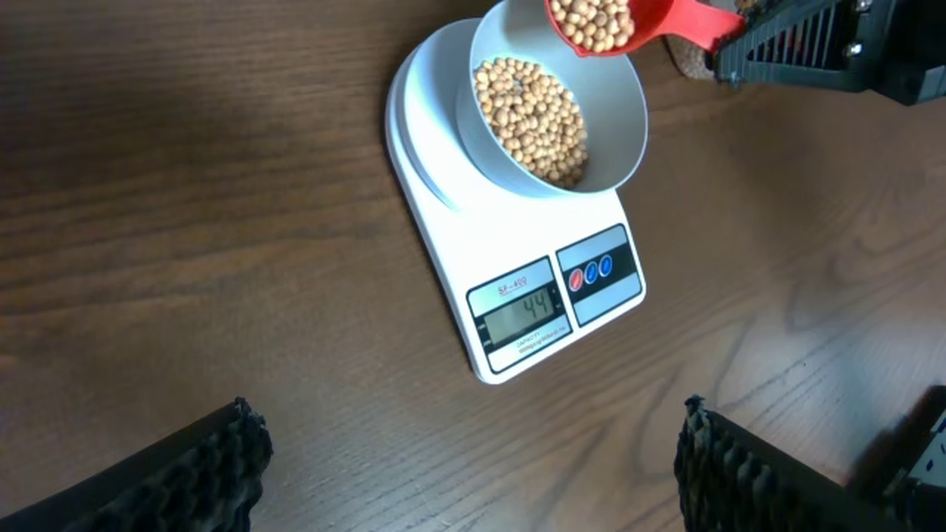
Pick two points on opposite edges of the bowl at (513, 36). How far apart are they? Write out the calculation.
True size ≈ 12.0 cm
Opposite edges: (468, 58), (635, 170)
Apparent size = √((635 - 468)² + (170 - 58)²) = 201 px
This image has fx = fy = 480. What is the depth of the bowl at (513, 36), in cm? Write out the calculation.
Distance = focal length × true size / apparent size = 480 × 12.0 / 201 = 28.7 cm
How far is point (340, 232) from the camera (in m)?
0.29
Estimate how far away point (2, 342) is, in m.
0.21
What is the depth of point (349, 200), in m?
0.29
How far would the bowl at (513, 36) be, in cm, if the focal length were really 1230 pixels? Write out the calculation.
Distance = focal length × true size / apparent size = 1230 × 12.0 / 201 = 73.4 cm
